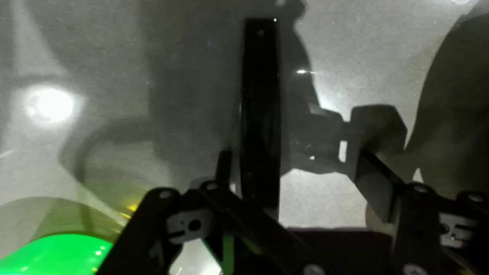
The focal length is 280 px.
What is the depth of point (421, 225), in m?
0.090
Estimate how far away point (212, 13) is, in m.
0.134
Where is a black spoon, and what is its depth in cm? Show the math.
Position in the image: (260, 106)
Opposite edges: (239, 118), (280, 118)
Size in pixels = 280 − 239 = 41 px
Real size ≈ 2.1 cm
Depth = focal length × real size ÷ size in pixels = 280 × 2.1 ÷ 41 = 14.3 cm
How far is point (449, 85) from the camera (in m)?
0.144
